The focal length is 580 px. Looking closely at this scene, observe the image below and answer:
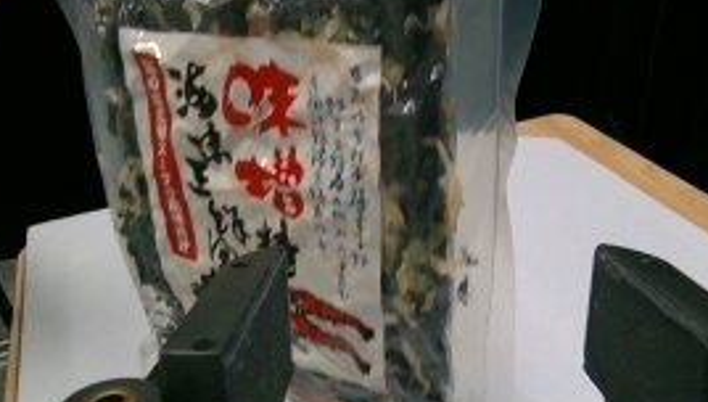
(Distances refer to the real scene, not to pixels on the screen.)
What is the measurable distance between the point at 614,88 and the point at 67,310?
1403mm

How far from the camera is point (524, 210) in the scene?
0.486 meters

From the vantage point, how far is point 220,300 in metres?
0.082

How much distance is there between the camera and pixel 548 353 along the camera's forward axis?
35.0cm

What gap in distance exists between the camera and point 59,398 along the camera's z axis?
1.124ft

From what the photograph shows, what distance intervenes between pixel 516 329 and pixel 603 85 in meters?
1.251

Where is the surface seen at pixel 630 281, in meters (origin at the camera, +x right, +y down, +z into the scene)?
(0.043, 0.012, 0.085)

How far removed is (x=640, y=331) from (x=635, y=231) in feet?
1.365

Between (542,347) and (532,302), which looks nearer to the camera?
(542,347)

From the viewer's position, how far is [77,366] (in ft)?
1.188

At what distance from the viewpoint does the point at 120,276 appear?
0.435 m

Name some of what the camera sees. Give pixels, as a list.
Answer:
- bag (265,128)

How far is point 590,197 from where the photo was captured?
0.500m

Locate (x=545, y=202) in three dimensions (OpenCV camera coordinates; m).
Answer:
(0.168, 0.001, 0.495)

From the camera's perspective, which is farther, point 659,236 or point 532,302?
point 659,236

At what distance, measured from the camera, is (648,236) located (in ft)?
1.463

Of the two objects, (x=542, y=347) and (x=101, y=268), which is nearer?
(x=542, y=347)
